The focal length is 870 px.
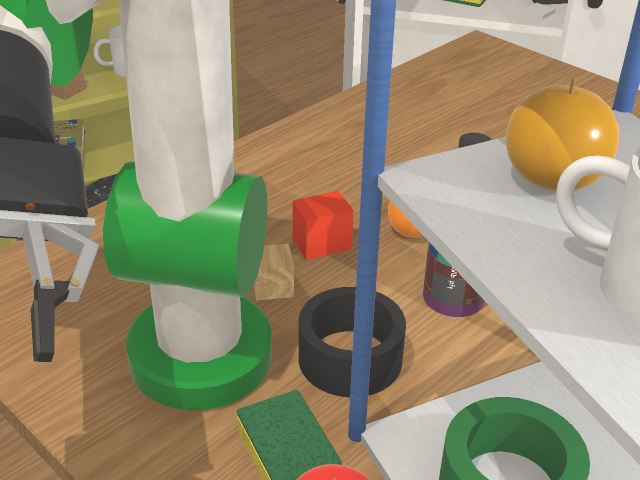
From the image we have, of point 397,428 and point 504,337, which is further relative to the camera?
point 504,337

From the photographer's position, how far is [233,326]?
2.539 feet

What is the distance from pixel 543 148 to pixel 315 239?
1.406 feet

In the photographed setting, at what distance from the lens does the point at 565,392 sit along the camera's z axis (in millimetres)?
784

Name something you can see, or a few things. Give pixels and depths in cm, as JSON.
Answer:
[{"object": "block", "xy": [322, 224], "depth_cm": 92.7}]

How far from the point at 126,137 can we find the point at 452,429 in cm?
146.6

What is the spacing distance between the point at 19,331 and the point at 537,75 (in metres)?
0.848

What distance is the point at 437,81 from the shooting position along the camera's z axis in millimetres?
1296

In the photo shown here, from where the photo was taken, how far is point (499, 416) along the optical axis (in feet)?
2.304

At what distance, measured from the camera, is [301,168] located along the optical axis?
43.18 inches

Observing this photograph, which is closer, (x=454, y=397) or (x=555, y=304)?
(x=555, y=304)

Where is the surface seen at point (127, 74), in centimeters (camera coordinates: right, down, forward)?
(-14.2, -12.2, 64.1)

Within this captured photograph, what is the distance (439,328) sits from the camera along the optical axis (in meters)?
0.864

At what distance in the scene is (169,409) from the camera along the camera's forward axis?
2.538 feet

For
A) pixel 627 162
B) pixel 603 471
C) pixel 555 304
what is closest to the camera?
pixel 555 304

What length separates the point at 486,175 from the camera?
58.6cm

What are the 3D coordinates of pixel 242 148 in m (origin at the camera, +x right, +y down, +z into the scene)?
(-0.101, -0.119, 1.133)

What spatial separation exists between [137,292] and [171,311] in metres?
0.171
